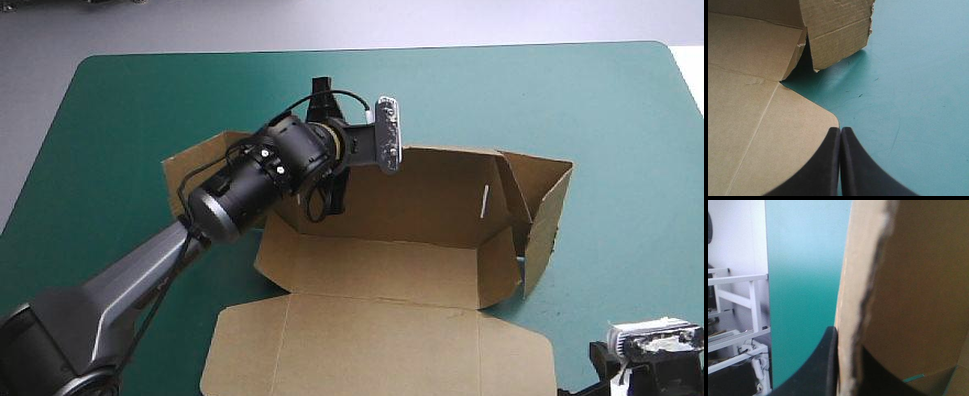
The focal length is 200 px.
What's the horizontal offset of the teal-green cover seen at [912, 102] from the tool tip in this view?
9.1 cm to the right.
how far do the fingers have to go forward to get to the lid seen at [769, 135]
10.4 cm.
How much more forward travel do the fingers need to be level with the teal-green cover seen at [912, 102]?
12.9 cm.
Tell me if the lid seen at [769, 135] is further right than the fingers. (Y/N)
N.
